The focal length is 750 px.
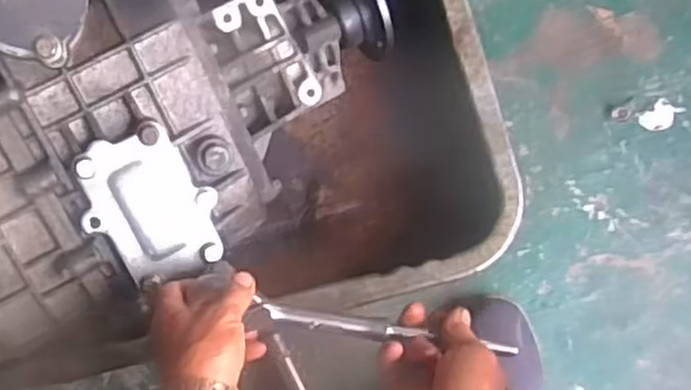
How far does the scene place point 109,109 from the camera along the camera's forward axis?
0.553 m

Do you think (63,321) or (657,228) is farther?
(657,228)

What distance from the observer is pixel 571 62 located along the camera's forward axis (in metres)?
0.793

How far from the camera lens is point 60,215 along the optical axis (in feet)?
1.798

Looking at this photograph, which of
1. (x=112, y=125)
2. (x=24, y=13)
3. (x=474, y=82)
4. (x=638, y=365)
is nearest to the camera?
(x=24, y=13)

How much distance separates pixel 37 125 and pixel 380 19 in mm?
297

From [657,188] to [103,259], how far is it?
0.547 metres

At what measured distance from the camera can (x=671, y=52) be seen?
81.1 cm

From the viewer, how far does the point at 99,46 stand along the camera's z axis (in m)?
0.558

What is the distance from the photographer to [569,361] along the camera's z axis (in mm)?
745

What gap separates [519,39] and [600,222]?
20.1 centimetres

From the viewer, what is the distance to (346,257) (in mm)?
723

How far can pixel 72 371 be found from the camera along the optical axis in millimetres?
610

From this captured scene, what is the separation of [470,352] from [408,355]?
0.043 meters

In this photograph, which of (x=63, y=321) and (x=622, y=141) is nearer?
(x=63, y=321)

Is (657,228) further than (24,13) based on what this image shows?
Yes

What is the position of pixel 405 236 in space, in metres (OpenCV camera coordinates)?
(0.057, 0.040, 0.727)

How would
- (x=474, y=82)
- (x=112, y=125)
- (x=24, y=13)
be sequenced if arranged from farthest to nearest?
(x=474, y=82)
(x=112, y=125)
(x=24, y=13)

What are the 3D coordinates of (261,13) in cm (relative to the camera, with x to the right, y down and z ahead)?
(-7.0, -14.9, 62.2)

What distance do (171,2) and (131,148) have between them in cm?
12.4

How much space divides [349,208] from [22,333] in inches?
12.72

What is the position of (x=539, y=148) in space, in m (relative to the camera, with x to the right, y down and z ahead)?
(0.190, -0.045, 0.770)

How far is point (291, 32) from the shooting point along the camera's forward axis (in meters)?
0.629
